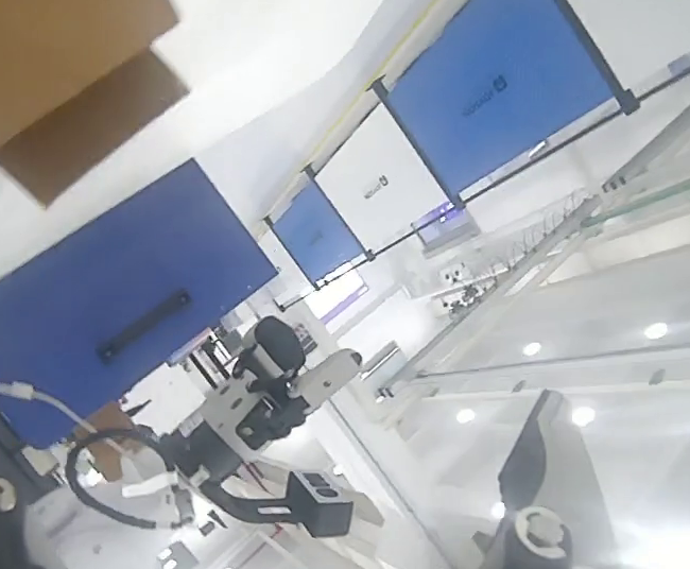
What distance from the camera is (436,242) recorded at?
6658 mm

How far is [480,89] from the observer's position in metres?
3.51

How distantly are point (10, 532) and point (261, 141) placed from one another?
11.786 feet

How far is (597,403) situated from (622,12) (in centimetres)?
361.4

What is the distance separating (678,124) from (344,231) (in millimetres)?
3312

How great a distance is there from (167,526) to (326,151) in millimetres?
4671

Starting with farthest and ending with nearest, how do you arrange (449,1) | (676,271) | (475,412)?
(475,412) > (676,271) > (449,1)

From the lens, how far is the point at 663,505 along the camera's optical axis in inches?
165.61

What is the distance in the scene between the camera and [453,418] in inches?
257.23

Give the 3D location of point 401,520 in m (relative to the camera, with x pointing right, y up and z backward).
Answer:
(0.708, -2.799, -5.856)

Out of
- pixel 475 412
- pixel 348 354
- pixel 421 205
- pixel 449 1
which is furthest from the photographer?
pixel 475 412

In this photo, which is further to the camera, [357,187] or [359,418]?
[359,418]

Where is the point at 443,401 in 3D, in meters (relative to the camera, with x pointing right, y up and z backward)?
(1.286, -1.527, -6.723)

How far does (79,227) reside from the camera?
0.57 meters

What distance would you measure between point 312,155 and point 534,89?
6.803 feet

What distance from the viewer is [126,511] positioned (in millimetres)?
315

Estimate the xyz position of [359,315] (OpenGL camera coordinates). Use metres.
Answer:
(0.187, -0.415, -6.844)

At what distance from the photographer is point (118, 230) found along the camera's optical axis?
2.009ft

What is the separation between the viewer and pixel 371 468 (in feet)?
19.11

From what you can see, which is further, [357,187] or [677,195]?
[677,195]

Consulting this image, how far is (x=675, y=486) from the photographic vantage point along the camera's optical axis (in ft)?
13.90

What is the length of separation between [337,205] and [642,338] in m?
3.28

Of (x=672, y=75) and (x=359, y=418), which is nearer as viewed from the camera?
(x=672, y=75)
